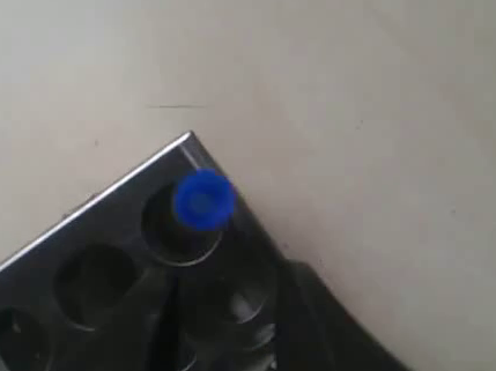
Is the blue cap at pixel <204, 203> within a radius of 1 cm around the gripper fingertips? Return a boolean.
false
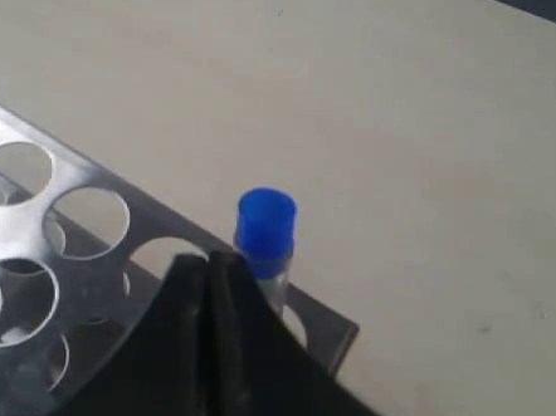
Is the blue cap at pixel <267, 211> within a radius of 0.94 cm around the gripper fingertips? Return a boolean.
false
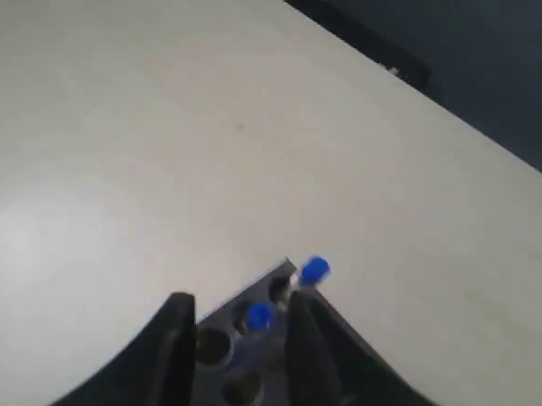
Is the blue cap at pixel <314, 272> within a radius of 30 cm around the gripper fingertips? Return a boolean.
true
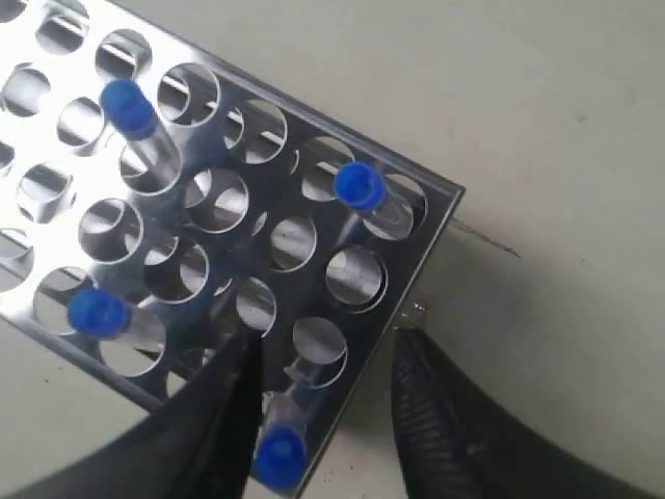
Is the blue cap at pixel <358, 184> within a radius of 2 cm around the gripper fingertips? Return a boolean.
false
